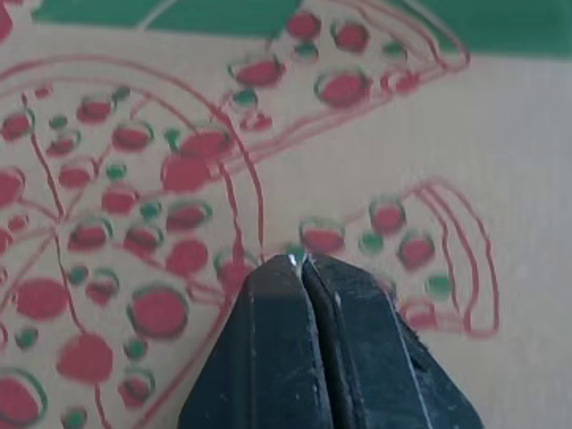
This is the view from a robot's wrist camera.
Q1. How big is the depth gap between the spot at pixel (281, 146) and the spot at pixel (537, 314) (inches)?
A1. 0.9

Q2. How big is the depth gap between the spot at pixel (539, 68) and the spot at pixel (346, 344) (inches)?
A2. 2.5

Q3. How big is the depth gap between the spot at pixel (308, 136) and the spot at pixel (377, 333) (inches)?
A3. 2.1

